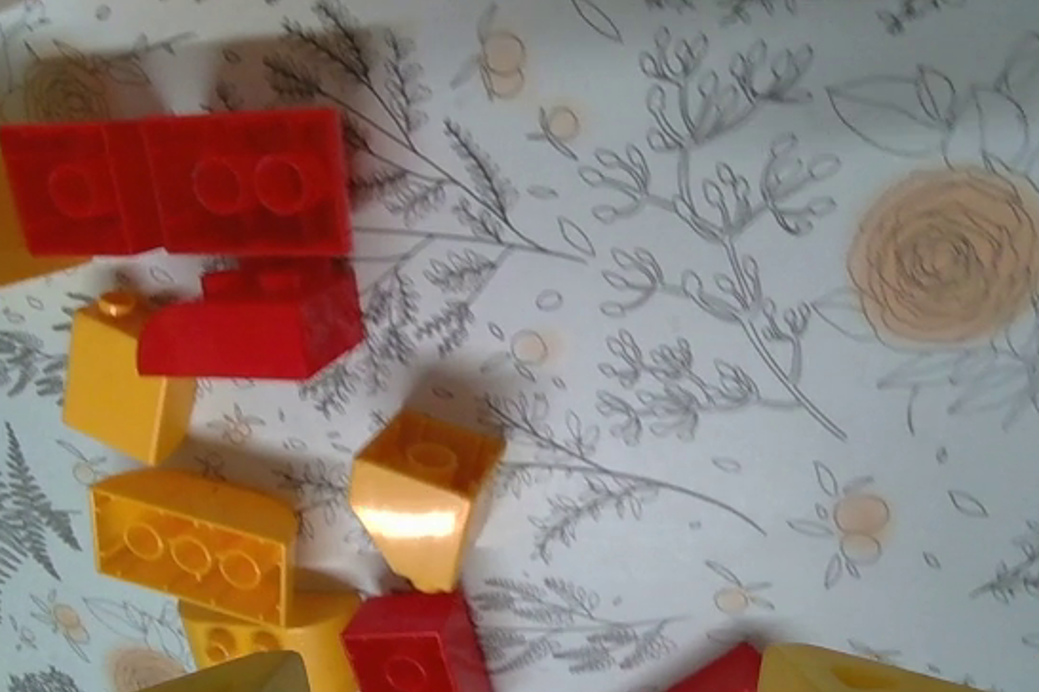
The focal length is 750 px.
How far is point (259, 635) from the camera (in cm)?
22.7
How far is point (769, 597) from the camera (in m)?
0.202
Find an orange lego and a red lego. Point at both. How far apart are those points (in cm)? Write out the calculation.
Orange lego: pixel (419, 480), depth ~ 17.7 cm
Red lego: pixel (411, 641), depth ~ 20.8 cm
Difference in the image plane ~ 4.9 cm
Depth difference = 20.8 - 17.7 = 3.1 cm
Total distance = sqrt(difference in the image plane**2 + depth difference**2) = sqrt(4.9**2 + 3.1**2) = 5.8 cm
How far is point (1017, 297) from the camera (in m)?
0.161
